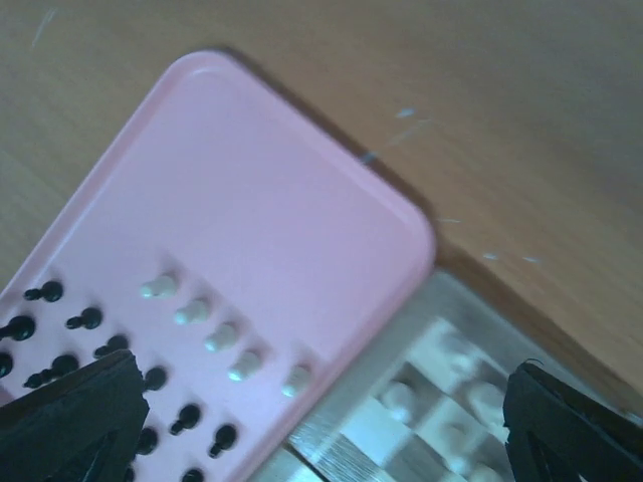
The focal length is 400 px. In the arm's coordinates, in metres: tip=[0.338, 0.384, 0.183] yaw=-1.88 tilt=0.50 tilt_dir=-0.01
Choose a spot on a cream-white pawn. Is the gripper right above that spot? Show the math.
Cream-white pawn: at (162, 286)
Going straight down, the gripper lands at: (367, 298)
Gap right in the picture ≈ -0.136 m
Gap up in the picture ≈ 0.006 m
Picture right, in the arm's axes = (cos(yaw), sin(yaw)) = (cos(-1.88), sin(-1.88)) = (-0.304, -0.953)
Picture up, in the arm's axes = (-sin(yaw), cos(yaw)) = (0.953, -0.304)
Move = gap right × picture right + gap up × picture up = -0.136 × (-0.304, -0.953) + 0.006 × (0.953, -0.304) = (0.047, 0.128) m
Goal = tip + move = (0.338, 0.384) + (0.047, 0.128) = (0.385, 0.512) m
Distance to move = √(0.047² + 0.128²) = 0.136 m
Lined up (within 0.02 m)? 0.136 ≥ 0.02, so no
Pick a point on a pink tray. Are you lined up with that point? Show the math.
Pink tray: at (219, 190)
Going straight down, the gripper lands at: (367, 298)
Gap right in the picture ≈ -0.102 m
Gap up in the picture ≈ 0.072 m
Picture right, in the arm's axes = (cos(yaw), sin(yaw)) = (cos(-1.88), sin(-1.88)) = (-0.304, -0.953)
Picture up, in the arm's axes = (-sin(yaw), cos(yaw)) = (0.953, -0.304)
Move = gap right × picture right + gap up × picture up = -0.102 × (-0.304, -0.953) + 0.072 × (0.953, -0.304) = (0.100, 0.075) m
Goal = tip + move = (0.338, 0.384) + (0.100, 0.075) = (0.438, 0.459) m
Distance to move = √(0.100² + 0.075²) = 0.125 m
Lined up (within 0.02 m)? 0.125 ≥ 0.02, so no
